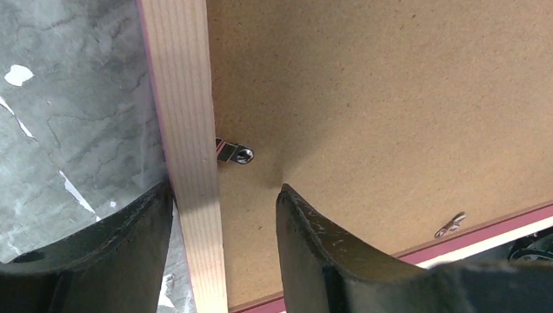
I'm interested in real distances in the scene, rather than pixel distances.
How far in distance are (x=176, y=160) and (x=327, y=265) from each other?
6.6cm

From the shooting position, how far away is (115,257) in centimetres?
7.7

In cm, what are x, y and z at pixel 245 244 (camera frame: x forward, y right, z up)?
(18.0, -1.5, -4.2)

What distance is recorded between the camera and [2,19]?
0.290ft

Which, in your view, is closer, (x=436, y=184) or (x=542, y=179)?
(x=436, y=184)

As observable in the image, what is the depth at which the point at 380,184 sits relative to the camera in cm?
19.0

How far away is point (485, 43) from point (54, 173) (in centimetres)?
16.9

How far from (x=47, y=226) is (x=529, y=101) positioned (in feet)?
0.73

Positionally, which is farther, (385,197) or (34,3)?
(385,197)

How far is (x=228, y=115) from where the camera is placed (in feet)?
0.42

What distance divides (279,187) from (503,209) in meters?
0.18

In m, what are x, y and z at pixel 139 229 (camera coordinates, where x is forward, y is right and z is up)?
(0.096, -0.036, -0.019)

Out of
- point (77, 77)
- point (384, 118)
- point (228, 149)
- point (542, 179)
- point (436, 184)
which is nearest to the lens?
point (77, 77)

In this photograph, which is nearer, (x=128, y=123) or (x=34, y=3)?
(x=34, y=3)

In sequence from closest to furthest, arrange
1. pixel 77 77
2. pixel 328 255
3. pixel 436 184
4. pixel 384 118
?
pixel 328 255
pixel 77 77
pixel 384 118
pixel 436 184

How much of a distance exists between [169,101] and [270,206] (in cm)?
7.9

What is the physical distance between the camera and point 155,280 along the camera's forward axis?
11.6cm

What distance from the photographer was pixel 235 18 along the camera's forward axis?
10.7 centimetres

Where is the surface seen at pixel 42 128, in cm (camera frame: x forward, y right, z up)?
(11.1, -7.4, 0.9)

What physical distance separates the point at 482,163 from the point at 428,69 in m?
0.09

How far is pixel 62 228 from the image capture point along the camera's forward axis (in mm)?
139

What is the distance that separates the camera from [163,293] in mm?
194

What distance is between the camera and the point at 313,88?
0.442ft
